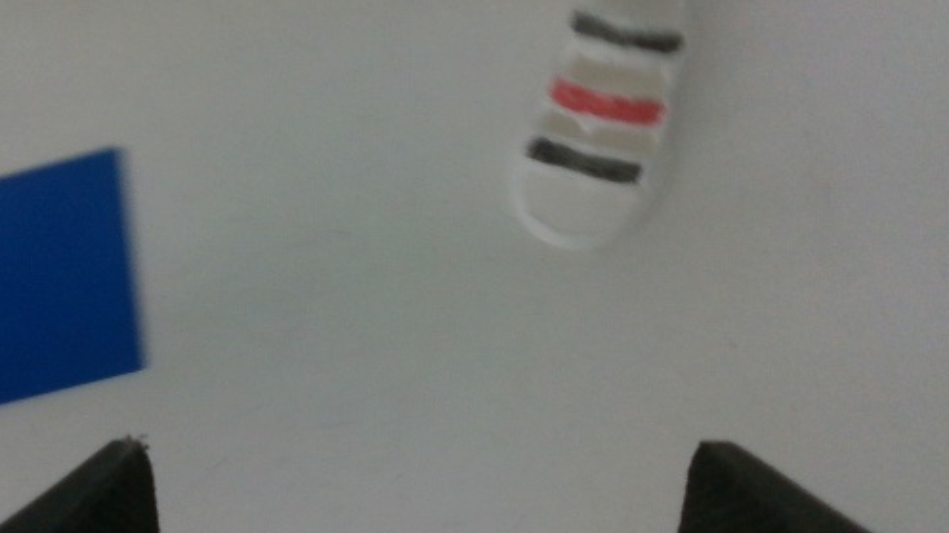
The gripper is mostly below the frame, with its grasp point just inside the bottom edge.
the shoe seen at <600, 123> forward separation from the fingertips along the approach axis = 0.201 m.
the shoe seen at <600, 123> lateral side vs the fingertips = Right.
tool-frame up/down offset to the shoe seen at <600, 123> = Up by 0.020 m.
